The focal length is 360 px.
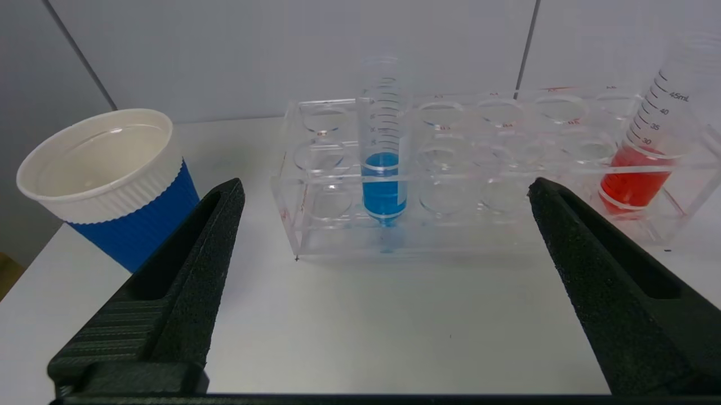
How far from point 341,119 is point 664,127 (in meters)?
0.245

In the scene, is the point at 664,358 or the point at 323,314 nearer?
the point at 664,358

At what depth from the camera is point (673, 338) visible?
64mm

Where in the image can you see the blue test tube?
(382, 169)

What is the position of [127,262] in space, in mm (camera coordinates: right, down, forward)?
(-144, 40, 227)

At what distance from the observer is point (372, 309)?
0.232 m

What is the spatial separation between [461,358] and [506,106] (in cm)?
23.6

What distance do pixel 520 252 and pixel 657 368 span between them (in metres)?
0.195

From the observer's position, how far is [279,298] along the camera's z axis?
244 mm

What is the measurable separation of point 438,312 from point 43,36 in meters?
0.410

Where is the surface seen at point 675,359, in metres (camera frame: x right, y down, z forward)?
(0.055, 0.028, 0.062)

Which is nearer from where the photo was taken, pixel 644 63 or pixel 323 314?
pixel 323 314

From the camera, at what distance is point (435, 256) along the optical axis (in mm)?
255

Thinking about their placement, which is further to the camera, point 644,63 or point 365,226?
point 644,63

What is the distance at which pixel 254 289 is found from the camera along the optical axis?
0.251 m

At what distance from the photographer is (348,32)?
31.1 cm

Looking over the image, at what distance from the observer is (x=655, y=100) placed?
17.6cm

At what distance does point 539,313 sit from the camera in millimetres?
219

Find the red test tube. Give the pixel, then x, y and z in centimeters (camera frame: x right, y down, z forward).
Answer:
(641,169), at (15.0, -1.6, 18.9)
